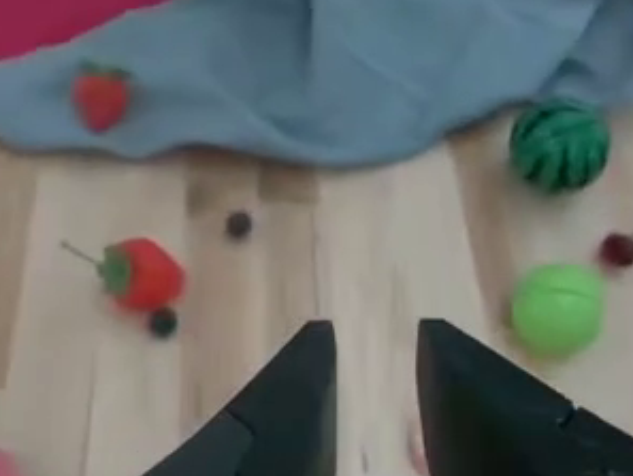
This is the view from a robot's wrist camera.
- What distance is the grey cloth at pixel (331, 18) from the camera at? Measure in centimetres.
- roughly 47.0 cm
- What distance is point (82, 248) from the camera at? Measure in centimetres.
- roughly 39.2 cm
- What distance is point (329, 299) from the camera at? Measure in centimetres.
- roughly 39.9 cm
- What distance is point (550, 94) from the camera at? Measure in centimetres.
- roughly 50.3 cm
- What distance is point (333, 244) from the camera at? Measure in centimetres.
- roughly 41.8 cm
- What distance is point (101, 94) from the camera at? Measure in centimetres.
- roughly 41.3 cm
